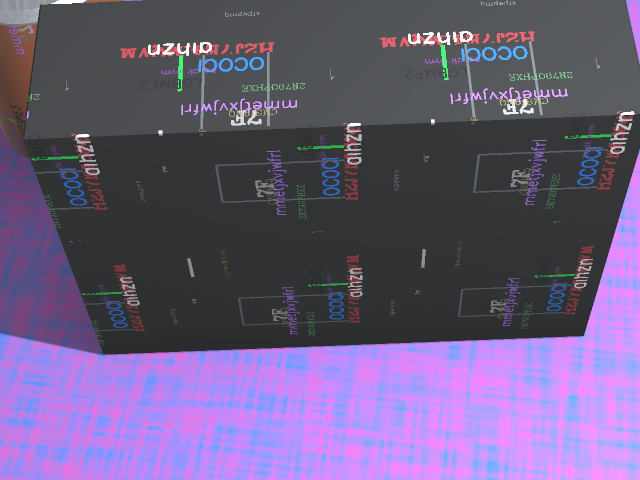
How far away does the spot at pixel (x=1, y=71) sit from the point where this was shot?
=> ~22.0 inches
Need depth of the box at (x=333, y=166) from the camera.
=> ~17.6 inches
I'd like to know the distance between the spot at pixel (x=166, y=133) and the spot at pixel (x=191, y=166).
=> ~0.8 inches
